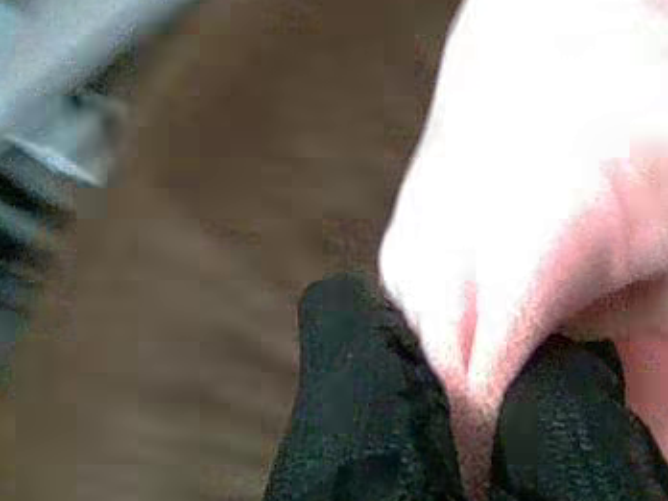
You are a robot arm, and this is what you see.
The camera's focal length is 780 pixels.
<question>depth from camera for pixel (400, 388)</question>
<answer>Approx. 6.7 centimeters</answer>
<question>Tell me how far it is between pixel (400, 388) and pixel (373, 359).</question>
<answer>Approx. 0.4 centimeters</answer>
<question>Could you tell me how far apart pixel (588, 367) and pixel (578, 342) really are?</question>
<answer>Approx. 0.5 centimeters</answer>
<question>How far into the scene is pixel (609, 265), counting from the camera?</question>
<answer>Approx. 7.6 centimeters</answer>
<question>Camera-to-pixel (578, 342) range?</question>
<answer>Approx. 7.4 centimeters</answer>
